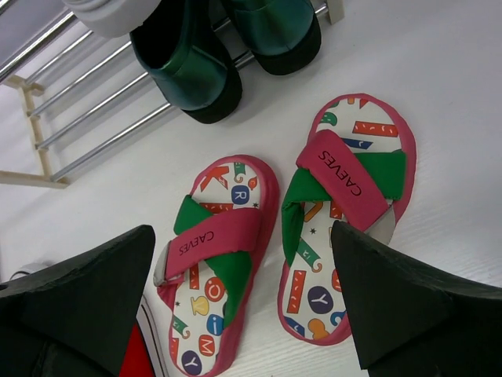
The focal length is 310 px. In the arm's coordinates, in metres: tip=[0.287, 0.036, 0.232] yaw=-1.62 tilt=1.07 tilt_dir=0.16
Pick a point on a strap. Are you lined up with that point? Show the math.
Strap: pixel (326, 157)
Going straight down, the gripper lands at: (310, 234)
Gap right in the image: about 0.027 m
Gap up in the image: about 0.063 m
Image right, in the arm's axes = (cos(yaw), sin(yaw)) = (cos(-1.62), sin(-1.62)) = (-0.049, -0.999)
Image up, in the arm's axes = (-sin(yaw), cos(yaw)) = (0.999, -0.049)
Move = gap right * image right + gap up * image up = 0.027 * (-0.049, -0.999) + 0.063 * (0.999, -0.049) = (0.062, -0.030) m
New position = tip + move = (0.287, 0.036) + (0.062, -0.030) = (0.349, 0.006) m
Distance to move = sqrt(0.062^2 + (-0.030)^2) = 0.069 m
Lined up (within 0.02 m)? 0.069 >= 0.02, so no
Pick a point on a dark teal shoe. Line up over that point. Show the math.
Dark teal shoe: pixel (178, 49)
Going straight down, the gripper lands at: (310, 234)
Gap right in the image: about -0.087 m
Gap up in the image: about 0.159 m
Image right, in the arm's axes = (cos(yaw), sin(yaw)) = (cos(-1.62), sin(-1.62)) = (-0.049, -0.999)
Image up, in the arm's axes = (-sin(yaw), cos(yaw)) = (0.999, -0.049)
Move = gap right * image right + gap up * image up = -0.087 * (-0.049, -0.999) + 0.159 * (0.999, -0.049) = (0.163, 0.079) m
New position = tip + move = (0.287, 0.036) + (0.163, 0.079) = (0.450, 0.115) m
Distance to move = sqrt(0.163^2 + 0.079^2) = 0.181 m
Lined up before moving (within 0.02 m)? 0.181 >= 0.02, so no
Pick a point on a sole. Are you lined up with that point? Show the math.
Sole: pixel (290, 62)
Going straight down, the gripper lands at: (310, 234)
Gap right in the image: about -0.010 m
Gap up in the image: about 0.181 m
Image right, in the arm's axes = (cos(yaw), sin(yaw)) = (cos(-1.62), sin(-1.62)) = (-0.049, -0.999)
Image up, in the arm's axes = (-sin(yaw), cos(yaw)) = (0.999, -0.049)
Move = gap right * image right + gap up * image up = -0.010 * (-0.049, -0.999) + 0.181 * (0.999, -0.049) = (0.181, 0.001) m
New position = tip + move = (0.287, 0.036) + (0.181, 0.001) = (0.468, 0.037) m
Distance to move = sqrt(0.181^2 + 0.001^2) = 0.181 m
Lined up (within 0.02 m)? 0.181 >= 0.02, so no
